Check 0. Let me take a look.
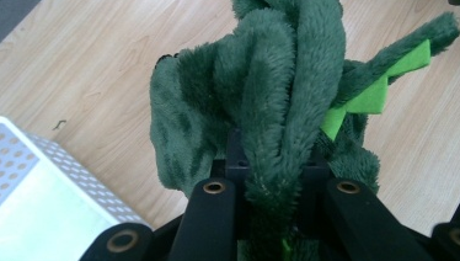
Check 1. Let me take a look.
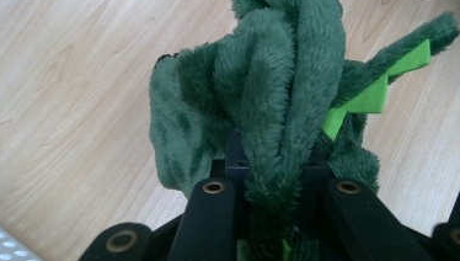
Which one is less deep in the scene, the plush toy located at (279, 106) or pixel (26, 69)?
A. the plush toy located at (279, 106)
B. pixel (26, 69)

A. the plush toy located at (279, 106)

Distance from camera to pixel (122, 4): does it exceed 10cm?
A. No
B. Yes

B. Yes

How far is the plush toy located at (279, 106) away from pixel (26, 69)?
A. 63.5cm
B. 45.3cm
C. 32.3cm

C. 32.3cm

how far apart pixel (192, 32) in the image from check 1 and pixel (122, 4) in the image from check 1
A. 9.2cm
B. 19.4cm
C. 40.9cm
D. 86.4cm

A. 9.2cm

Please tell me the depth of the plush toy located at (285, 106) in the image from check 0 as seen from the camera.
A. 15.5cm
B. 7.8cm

B. 7.8cm

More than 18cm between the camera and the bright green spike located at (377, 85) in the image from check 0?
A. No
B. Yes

A. No

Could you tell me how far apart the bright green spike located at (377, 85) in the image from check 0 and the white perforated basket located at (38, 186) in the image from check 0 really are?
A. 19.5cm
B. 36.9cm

B. 36.9cm

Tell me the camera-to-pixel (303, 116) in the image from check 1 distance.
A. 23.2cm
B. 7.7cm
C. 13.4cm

B. 7.7cm

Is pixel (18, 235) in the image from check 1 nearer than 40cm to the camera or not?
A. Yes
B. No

A. Yes

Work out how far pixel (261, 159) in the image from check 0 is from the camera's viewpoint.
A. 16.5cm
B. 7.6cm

B. 7.6cm

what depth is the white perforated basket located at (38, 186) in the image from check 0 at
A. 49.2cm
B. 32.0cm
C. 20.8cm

B. 32.0cm

